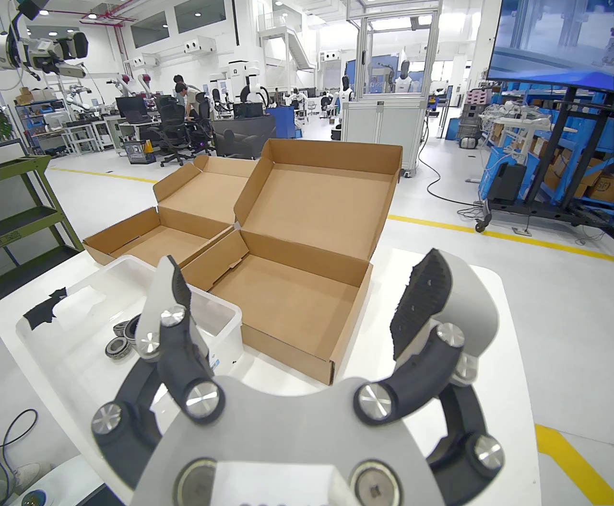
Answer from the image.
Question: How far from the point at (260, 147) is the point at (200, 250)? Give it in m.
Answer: About 3.20 m.

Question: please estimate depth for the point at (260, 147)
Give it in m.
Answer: 3.32 m.

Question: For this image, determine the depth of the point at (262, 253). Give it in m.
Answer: 0.54 m.

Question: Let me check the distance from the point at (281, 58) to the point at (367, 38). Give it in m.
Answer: I'd say 4.06 m.

